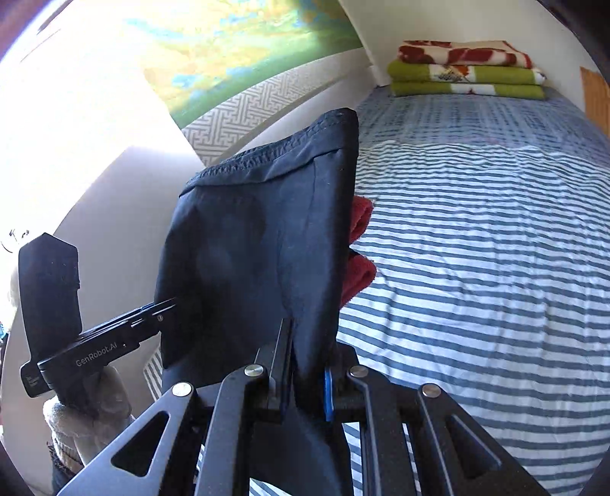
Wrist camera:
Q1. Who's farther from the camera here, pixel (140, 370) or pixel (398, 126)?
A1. When pixel (140, 370) and pixel (398, 126) are compared by camera distance, the farther is pixel (398, 126).

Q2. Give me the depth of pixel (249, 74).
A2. The z-distance from the camera to pixel (249, 74) is 0.575 m.

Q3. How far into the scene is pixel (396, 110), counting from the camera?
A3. Pixel (396, 110) sits 0.846 m from the camera.

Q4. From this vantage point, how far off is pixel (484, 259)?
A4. Looking through the camera, pixel (484, 259) is about 0.284 m away.

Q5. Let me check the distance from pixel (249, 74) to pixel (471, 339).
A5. The direct distance between pixel (249, 74) and pixel (471, 339) works out to 0.891 m.

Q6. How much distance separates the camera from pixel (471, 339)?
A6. The depth of pixel (471, 339) is 0.233 m.

